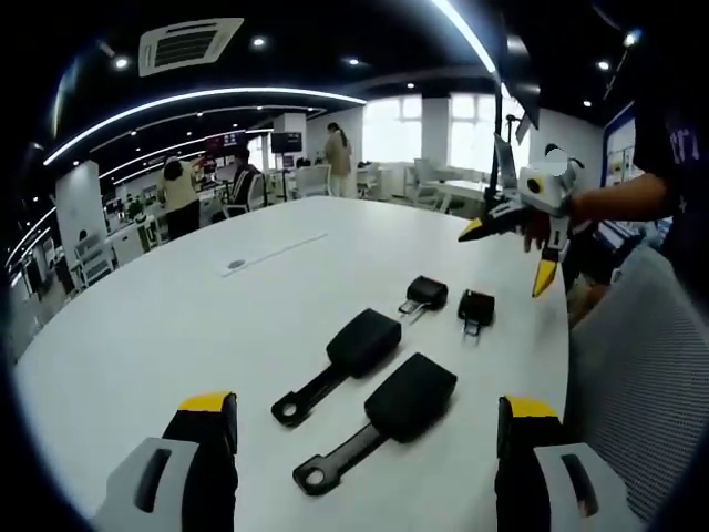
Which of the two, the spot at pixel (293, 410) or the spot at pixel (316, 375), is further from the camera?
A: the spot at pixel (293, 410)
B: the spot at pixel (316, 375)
B

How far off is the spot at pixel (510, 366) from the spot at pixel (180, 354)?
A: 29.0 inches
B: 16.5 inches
B

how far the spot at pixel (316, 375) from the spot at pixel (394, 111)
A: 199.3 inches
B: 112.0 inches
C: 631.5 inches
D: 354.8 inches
A

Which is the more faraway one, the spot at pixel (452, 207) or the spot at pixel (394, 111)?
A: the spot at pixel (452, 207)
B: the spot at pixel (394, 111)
B

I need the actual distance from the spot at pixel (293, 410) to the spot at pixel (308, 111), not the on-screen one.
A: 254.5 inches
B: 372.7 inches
A

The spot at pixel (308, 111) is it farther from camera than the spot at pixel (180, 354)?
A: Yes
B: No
A

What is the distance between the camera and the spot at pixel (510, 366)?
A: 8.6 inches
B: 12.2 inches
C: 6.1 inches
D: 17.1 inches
A

